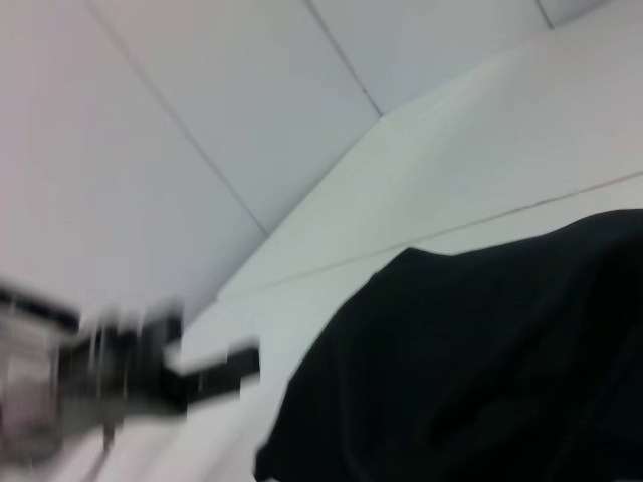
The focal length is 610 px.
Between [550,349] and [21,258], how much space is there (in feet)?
2.537

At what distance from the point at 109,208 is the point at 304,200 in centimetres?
36.0

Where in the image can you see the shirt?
(482, 373)

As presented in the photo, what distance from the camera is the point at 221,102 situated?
110.4cm

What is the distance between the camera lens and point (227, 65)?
1.122 m

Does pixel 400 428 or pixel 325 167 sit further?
pixel 325 167

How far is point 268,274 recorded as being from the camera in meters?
0.889

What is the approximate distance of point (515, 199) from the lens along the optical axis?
56.0 cm

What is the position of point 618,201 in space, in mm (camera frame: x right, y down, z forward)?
(211, -30, 446)

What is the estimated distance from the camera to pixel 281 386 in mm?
555

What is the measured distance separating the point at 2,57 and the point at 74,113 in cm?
12.3

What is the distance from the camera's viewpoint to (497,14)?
104.7cm

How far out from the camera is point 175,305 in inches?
39.17

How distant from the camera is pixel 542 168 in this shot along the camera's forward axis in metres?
0.583

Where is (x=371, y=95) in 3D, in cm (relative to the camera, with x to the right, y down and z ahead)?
(9.3, -31.4, 130.4)

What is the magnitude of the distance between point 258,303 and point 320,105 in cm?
57.0

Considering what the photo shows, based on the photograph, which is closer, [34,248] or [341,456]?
[341,456]
